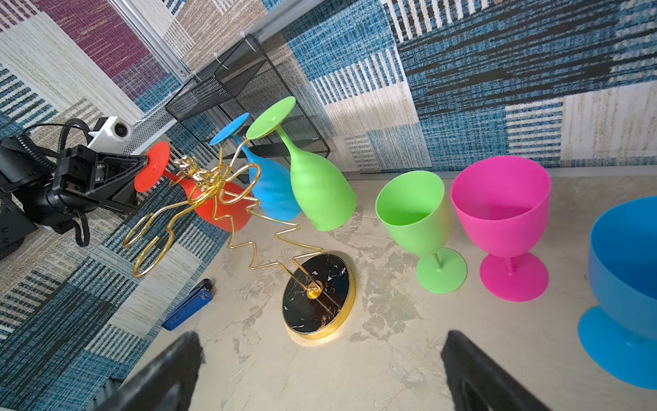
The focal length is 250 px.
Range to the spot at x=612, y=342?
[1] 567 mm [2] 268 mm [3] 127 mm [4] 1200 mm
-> [2]
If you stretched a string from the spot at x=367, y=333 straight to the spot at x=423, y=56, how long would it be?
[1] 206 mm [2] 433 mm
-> [2]
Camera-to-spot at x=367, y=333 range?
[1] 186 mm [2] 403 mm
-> [2]
